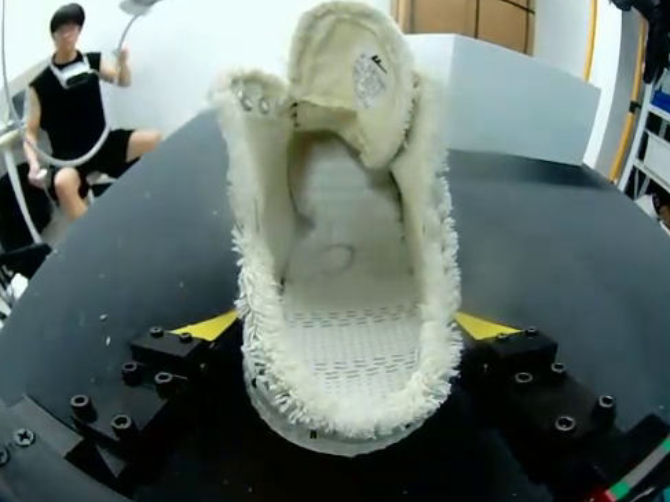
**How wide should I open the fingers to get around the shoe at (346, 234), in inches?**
I'd estimate 3.0 inches.

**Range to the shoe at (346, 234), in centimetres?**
Looks like 13.8 centimetres.

